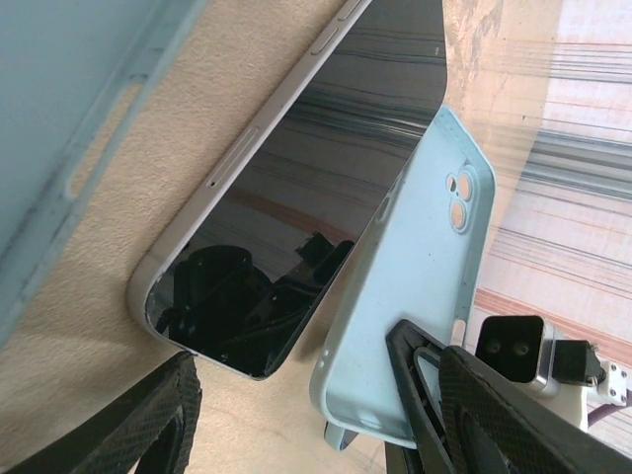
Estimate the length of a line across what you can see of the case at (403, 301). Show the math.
Real size ≈ 15.1 cm
Edges: (362, 432), (460, 124)
Size in the image = √((460 − 362)² + (432 − 124)²) = 323 px
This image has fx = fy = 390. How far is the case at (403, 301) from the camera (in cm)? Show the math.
Distance from the camera = focal length × real size ÷ size in the image = 390 × 15.1 ÷ 323 = 18.2 cm
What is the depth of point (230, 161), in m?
0.09
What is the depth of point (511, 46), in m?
0.29
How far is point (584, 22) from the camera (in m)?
0.42
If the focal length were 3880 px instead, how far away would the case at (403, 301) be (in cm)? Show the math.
Distance from the camera = focal length × real size ÷ size in the image = 3880 × 15.1 ÷ 323 = 181.4 cm
